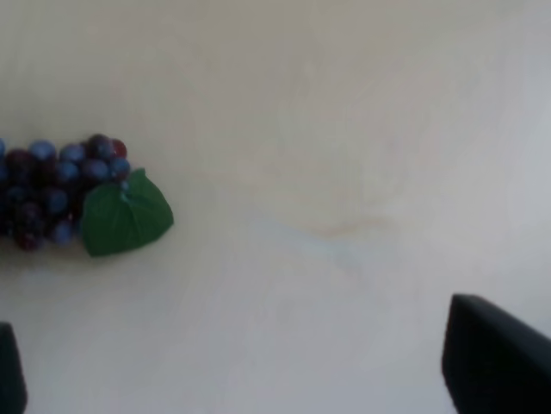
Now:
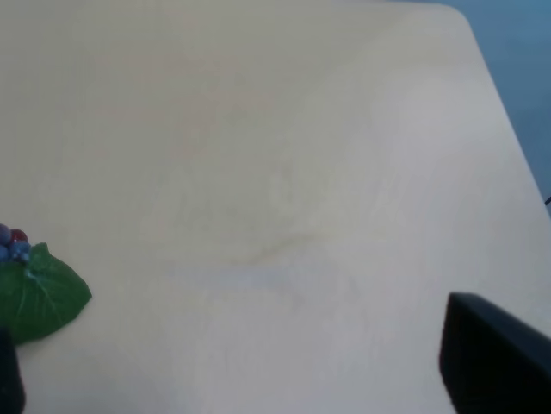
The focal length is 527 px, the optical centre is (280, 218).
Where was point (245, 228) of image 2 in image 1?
[333, 195]
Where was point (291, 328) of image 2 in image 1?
[347, 311]
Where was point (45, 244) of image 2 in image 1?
[143, 169]
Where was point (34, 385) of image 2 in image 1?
[107, 294]
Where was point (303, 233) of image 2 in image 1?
[388, 217]
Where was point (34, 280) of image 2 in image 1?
[127, 204]
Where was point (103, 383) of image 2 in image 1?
[167, 310]
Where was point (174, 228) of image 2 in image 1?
[264, 174]
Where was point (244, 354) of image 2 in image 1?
[297, 322]
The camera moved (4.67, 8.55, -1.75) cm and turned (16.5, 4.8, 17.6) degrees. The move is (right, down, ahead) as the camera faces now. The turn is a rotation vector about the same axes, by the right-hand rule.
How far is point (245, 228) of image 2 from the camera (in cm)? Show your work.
Match in image 1: (333, 195)
Lens distortion: small
Corrected for the turn = (333, 195) rotated by (-16.5, -4.8, -17.6) degrees = (304, 338)
Parallax in y = 338 - 228 = 110 px
Pixels from centre = 338 - 218 = 120 px
Depth = (focal length * move down - pixels from centre * move ahead) / parallax = (527 * 8.55 - 120 * (-1.75)) / 110 = (4505.85 - (-210)) / 110 = 4715.85 / 110 = 42.9 cm
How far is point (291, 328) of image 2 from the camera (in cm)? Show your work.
Match in image 1: (347, 311)
Lens distortion: small
Corrected for the turn = (347, 311) rotated by (-16.5, -4.8, -17.6) degrees = (359, 455)
Parallax in y = 455 - 328 = 127 px
Pixels from centre = 455 - 218 = 237 px
Depth = (focal length * move down - pixels from centre * move ahead) / parallax = (527 * 8.55 - 237 * (-1.75)) / 127 = (4505.85 - (-414.75)) / 127 = 4920.6 / 127 = 38.7 cm
